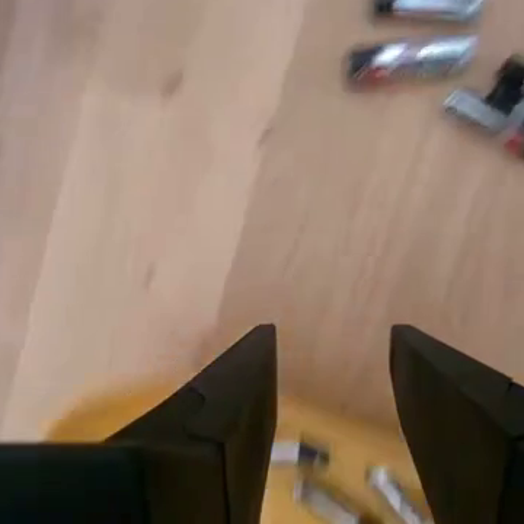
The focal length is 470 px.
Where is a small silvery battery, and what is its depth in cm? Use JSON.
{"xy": [425, 58], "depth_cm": 18.8}
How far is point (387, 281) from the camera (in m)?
0.20
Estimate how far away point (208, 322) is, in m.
0.22
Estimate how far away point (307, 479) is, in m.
0.21
